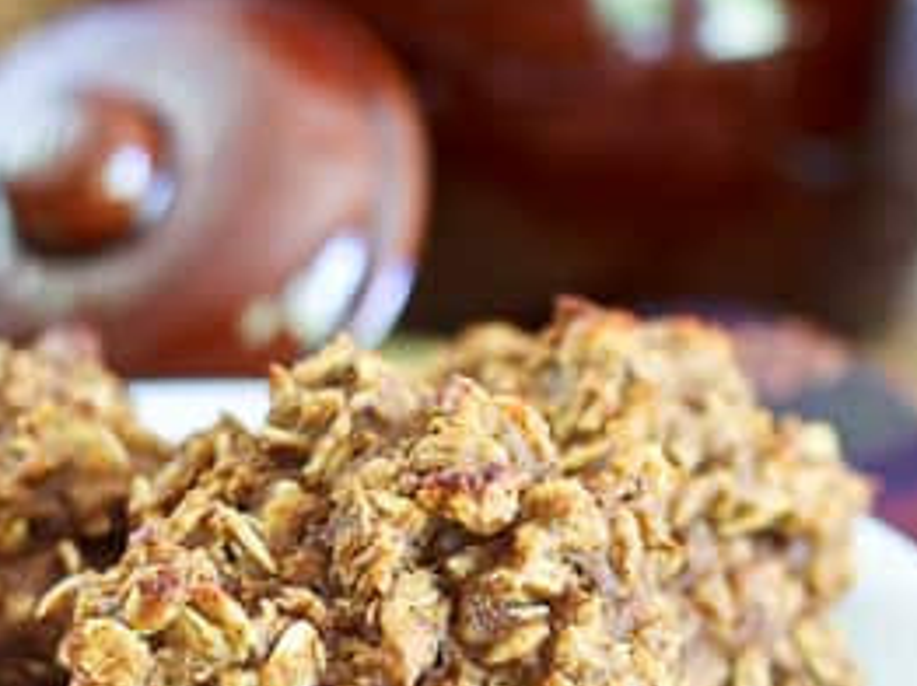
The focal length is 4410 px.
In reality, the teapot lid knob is 0.026m wide.
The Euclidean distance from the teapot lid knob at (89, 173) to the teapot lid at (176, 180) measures 0.013m.
